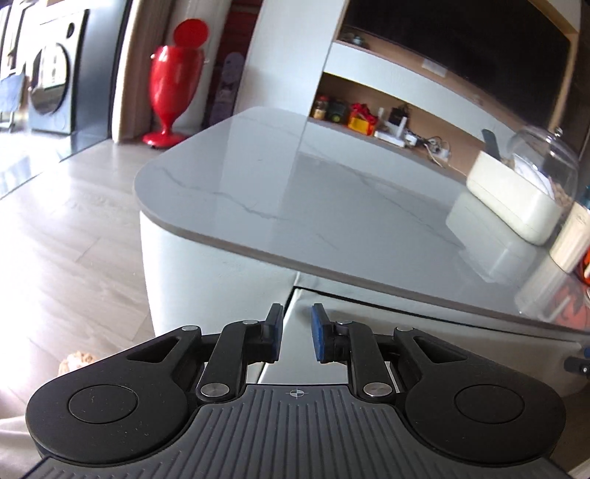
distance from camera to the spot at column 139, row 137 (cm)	126.5
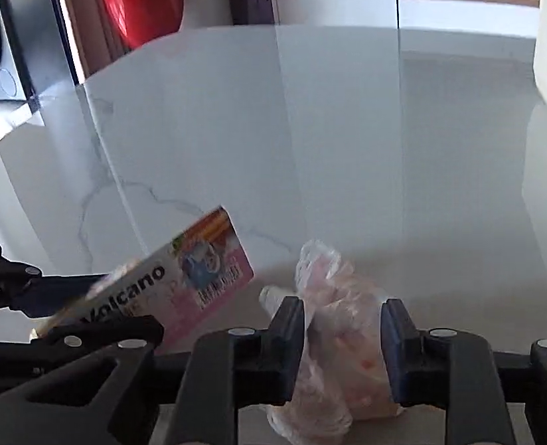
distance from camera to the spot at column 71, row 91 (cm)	53.6
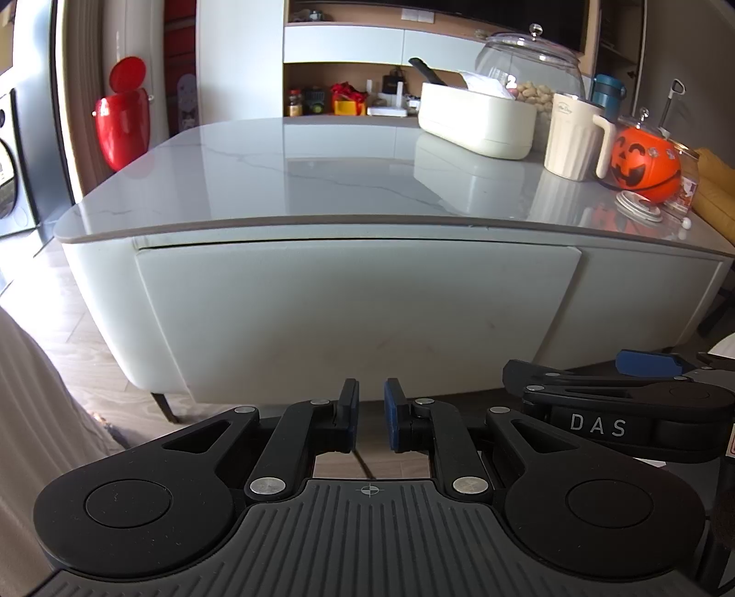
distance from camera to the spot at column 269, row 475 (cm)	6.3
